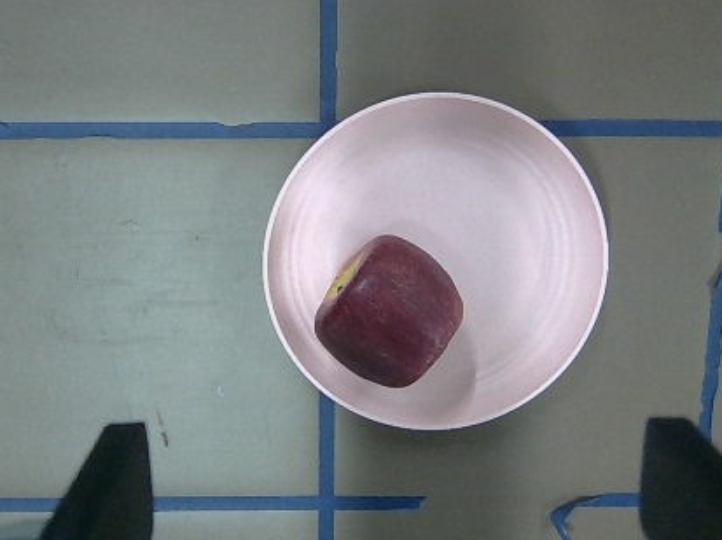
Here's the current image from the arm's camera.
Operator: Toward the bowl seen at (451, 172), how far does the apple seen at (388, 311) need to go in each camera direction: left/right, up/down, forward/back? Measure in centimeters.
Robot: right: 4.1; up: 7.7; forward: 6.3
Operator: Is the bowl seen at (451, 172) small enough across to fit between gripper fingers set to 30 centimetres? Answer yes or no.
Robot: yes
